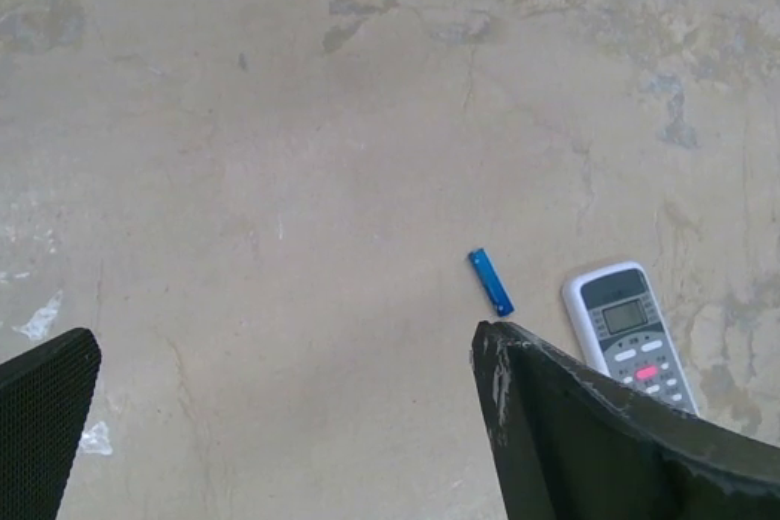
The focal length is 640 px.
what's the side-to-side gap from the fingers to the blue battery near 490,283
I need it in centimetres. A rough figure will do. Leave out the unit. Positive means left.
-11
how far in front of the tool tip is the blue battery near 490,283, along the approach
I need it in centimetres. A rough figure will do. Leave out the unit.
15
